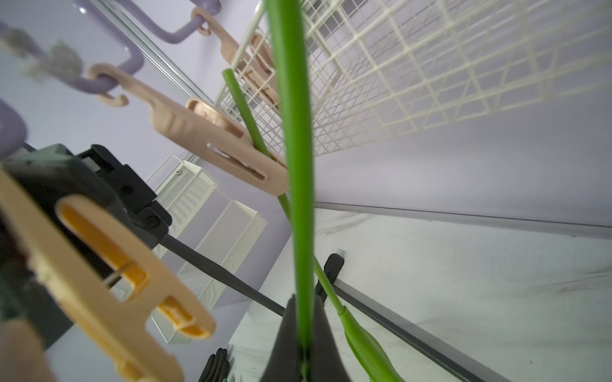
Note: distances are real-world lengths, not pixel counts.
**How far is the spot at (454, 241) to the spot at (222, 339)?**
69 cm

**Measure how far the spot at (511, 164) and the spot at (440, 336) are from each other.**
24 cm

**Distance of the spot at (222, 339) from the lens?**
67 cm

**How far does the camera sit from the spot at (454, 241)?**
36 cm

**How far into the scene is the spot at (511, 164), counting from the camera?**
28 cm

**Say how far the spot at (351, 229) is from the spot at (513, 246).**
31 cm

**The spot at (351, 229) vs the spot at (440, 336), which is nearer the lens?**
the spot at (440, 336)

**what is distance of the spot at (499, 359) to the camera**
25 cm

